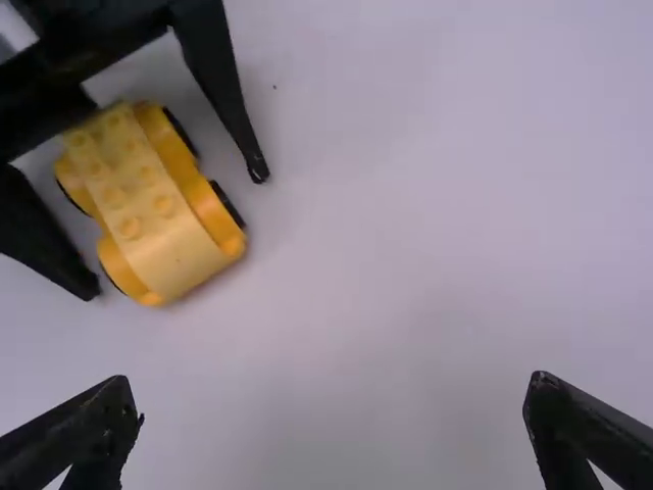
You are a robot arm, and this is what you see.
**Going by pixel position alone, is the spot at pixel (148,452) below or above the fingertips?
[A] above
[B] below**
[B] below

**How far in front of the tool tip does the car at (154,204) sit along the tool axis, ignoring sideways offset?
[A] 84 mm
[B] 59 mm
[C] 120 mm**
[A] 84 mm

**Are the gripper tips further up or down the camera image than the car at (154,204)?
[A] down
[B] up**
[A] down

